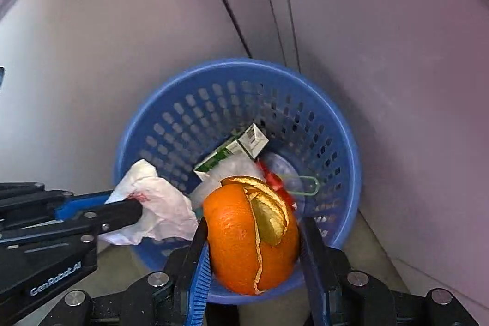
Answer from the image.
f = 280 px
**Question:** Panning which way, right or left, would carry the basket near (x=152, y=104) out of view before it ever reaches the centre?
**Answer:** right

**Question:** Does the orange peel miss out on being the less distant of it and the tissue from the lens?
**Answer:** no

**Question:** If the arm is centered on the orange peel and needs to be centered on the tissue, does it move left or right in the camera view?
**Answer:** left

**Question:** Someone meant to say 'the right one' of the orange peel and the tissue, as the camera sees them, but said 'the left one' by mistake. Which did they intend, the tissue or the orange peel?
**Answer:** the orange peel

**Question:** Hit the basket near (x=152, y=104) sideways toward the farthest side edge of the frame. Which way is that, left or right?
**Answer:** right

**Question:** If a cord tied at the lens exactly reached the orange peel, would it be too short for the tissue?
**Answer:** yes

